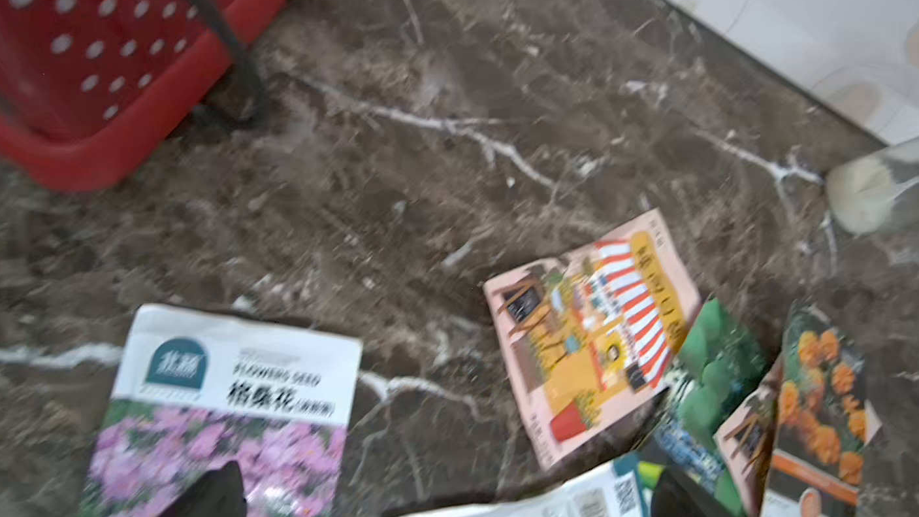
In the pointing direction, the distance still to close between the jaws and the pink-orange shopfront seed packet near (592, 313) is 7.4 inches.
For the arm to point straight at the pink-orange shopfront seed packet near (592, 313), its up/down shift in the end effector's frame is 3.4 inches down.
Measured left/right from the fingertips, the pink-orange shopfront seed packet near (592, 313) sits 4.1 inches right.
